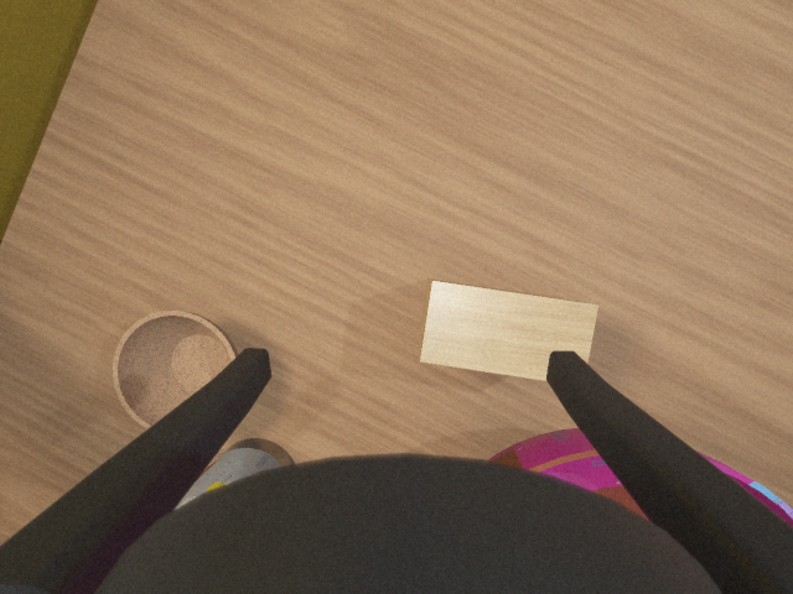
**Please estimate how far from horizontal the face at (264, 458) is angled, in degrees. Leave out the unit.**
90

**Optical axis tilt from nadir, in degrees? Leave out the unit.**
5

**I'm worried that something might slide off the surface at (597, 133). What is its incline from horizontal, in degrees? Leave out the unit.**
0

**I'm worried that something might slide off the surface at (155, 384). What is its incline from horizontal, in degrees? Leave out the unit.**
52

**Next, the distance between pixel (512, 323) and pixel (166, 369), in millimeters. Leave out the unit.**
233

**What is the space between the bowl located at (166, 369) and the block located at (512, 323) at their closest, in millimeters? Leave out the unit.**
113

